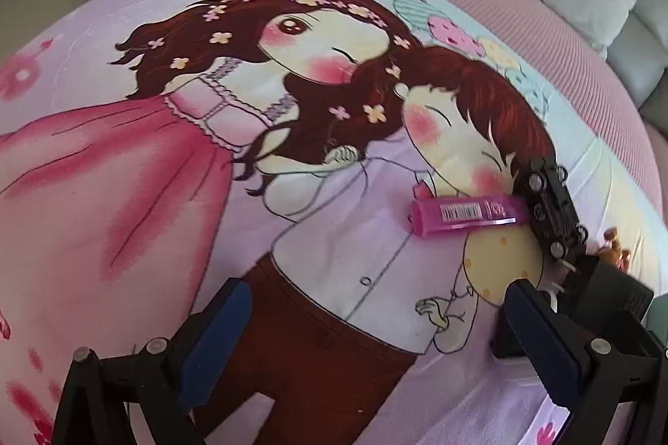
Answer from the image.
If the pink toy at (451,213) were pushed sideways until it fit snugly against the black toy car at (556,226), which way would it travel in the photo, right or left? right
Starting at the pink toy at (451,213) and applying the offset to the black toy car at (556,226) twice, on which side of the black toy car at (556,226) do you land, right or left? right
